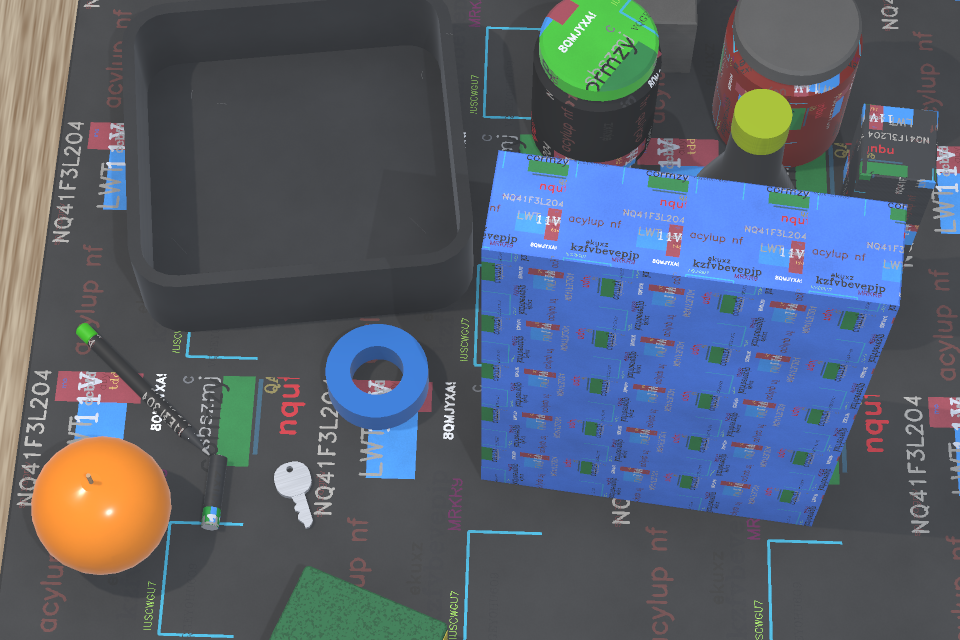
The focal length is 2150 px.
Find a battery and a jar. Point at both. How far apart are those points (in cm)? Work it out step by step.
Battery: pixel (214, 492), depth ≈ 125.6 cm
Jar: pixel (595, 81), depth ≈ 126.7 cm
Difference across the image ≈ 32.9 cm
Depth difference = 126.7 - 125.6 = 1.1 cm
Straight-line distance = √(difference across the image² + depth difference²) = √(32.9² + 1.1²) = 32.9 cm
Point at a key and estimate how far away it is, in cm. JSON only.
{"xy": [295, 488], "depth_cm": 126.5}
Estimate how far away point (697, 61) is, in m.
1.398
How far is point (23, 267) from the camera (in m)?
2.133
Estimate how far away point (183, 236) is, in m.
1.338
